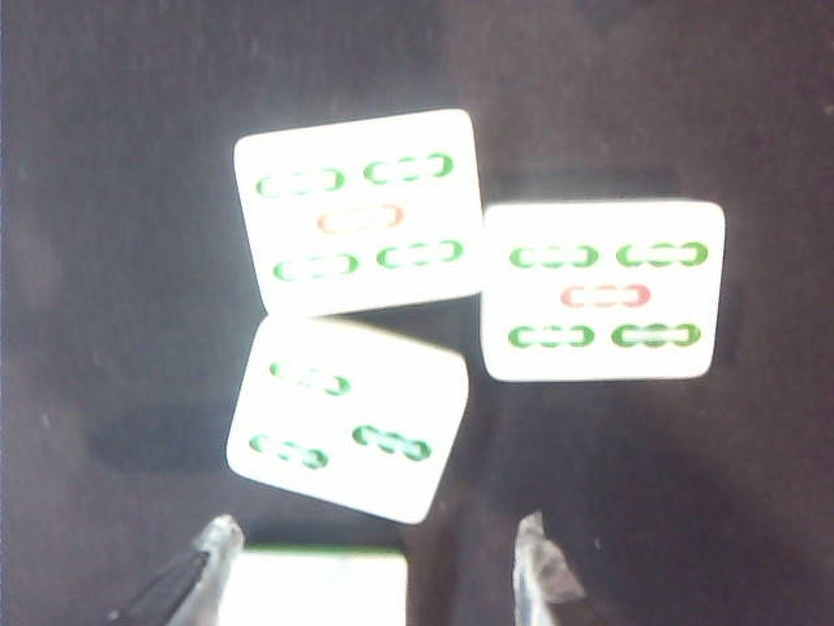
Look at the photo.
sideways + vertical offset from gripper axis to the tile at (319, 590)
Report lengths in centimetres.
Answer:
left by 1.8 centimetres, down by 5.4 centimetres
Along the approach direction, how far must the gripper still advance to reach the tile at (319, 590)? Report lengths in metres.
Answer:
0.032 metres
